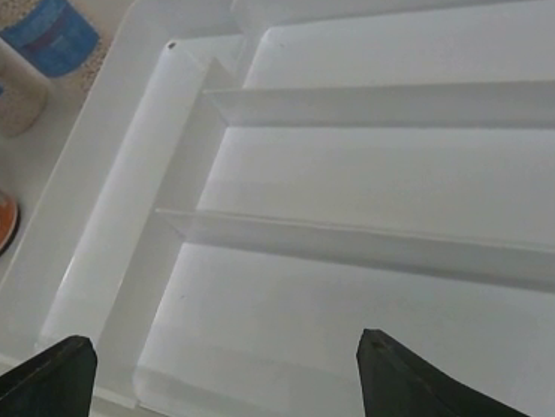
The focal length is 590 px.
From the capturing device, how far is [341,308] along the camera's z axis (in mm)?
287

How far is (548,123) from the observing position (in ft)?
0.937

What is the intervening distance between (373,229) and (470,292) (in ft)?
0.192

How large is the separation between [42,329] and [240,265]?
147 millimetres

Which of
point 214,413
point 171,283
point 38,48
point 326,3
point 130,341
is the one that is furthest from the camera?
point 38,48

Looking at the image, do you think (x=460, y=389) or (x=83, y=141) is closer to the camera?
(x=460, y=389)

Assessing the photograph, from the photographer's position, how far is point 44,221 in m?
0.368

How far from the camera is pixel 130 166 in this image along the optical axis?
0.407 meters

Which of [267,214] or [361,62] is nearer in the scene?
[267,214]

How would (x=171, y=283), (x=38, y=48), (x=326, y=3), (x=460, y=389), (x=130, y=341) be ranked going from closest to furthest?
1. (x=460, y=389)
2. (x=130, y=341)
3. (x=171, y=283)
4. (x=326, y=3)
5. (x=38, y=48)

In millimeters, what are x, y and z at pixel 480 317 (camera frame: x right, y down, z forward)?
(88, 48, 257)

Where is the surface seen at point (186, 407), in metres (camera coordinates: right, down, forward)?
(-0.047, 0.103, 0.295)

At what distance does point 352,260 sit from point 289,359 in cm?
5.8

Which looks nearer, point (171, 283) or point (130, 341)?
point (130, 341)

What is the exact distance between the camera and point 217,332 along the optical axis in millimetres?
310

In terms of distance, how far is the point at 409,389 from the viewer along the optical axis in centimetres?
10.2

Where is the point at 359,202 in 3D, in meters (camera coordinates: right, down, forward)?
(0.043, -0.003, 0.312)

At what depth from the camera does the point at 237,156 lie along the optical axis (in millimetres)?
364

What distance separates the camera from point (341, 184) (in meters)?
0.322

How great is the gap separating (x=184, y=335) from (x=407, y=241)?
13.2cm

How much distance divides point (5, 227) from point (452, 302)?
1.060 feet

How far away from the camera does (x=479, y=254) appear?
0.254 meters
